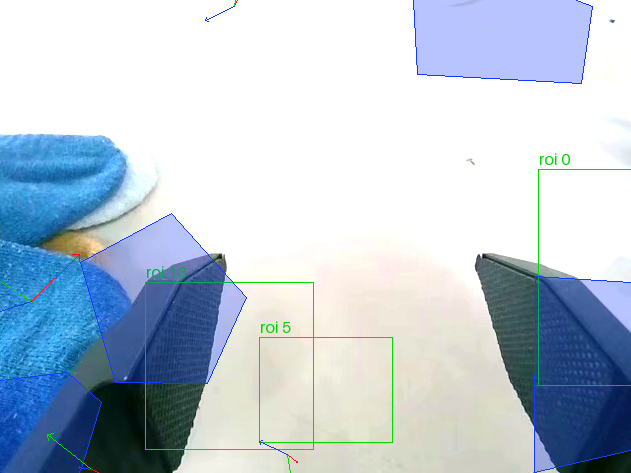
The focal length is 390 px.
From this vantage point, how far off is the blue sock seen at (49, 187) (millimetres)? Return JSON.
{"estimate_mm": 193}

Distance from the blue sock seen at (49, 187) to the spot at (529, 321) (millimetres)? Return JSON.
{"estimate_mm": 215}

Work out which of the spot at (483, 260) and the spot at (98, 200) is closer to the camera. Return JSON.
{"estimate": "spot at (483, 260)"}

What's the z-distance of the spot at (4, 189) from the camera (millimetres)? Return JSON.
{"estimate_mm": 182}

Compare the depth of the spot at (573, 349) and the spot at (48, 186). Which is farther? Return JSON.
{"estimate": "spot at (48, 186)"}

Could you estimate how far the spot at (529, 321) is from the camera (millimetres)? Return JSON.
{"estimate_mm": 79}

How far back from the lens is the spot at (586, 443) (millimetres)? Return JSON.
{"estimate_mm": 62}

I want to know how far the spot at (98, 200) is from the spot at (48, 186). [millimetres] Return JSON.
{"estimate_mm": 25}

